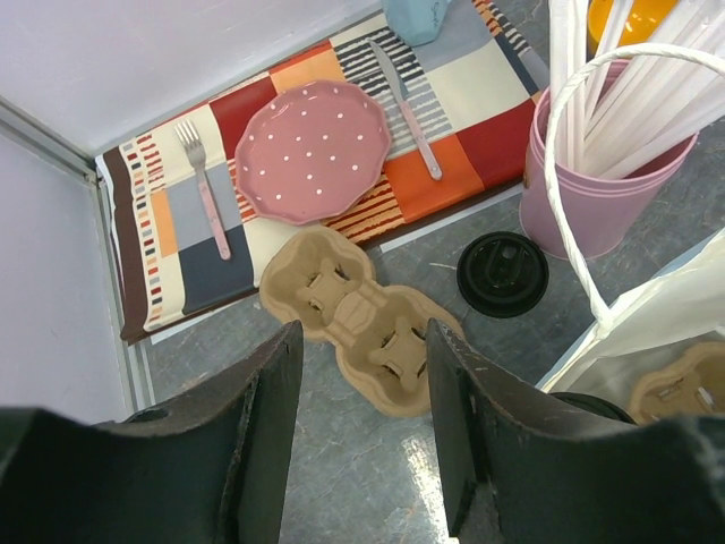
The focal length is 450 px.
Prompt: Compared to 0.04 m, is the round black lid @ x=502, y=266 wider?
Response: yes

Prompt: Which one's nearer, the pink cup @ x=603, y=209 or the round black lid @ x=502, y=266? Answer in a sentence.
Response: Of the pink cup @ x=603, y=209 and the round black lid @ x=502, y=266, the lower depth value goes to the pink cup.

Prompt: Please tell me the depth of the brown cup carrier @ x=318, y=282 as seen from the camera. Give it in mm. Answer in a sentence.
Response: Relative to the camera, the brown cup carrier @ x=318, y=282 sits at a depth of 481 mm.

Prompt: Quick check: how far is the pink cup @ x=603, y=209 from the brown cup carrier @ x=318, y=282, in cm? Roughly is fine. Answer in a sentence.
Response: From the pink cup @ x=603, y=209 to the brown cup carrier @ x=318, y=282 it is 28 cm.

